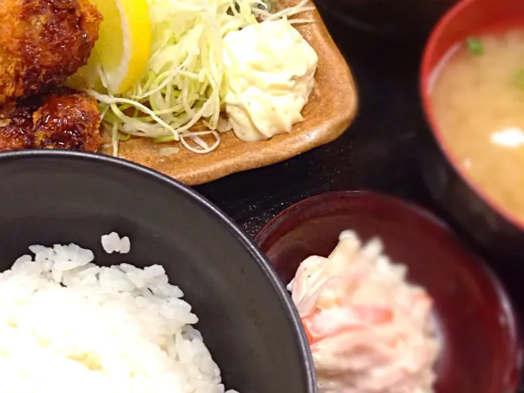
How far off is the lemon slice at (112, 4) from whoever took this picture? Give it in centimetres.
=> 32.3 cm
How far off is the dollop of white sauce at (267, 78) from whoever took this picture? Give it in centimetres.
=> 32.9 cm
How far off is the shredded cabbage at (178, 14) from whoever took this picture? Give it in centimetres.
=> 35.1 cm
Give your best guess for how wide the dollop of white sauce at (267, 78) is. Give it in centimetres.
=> 3.3 cm
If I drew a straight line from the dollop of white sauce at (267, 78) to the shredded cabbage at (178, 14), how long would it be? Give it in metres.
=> 0.049 m
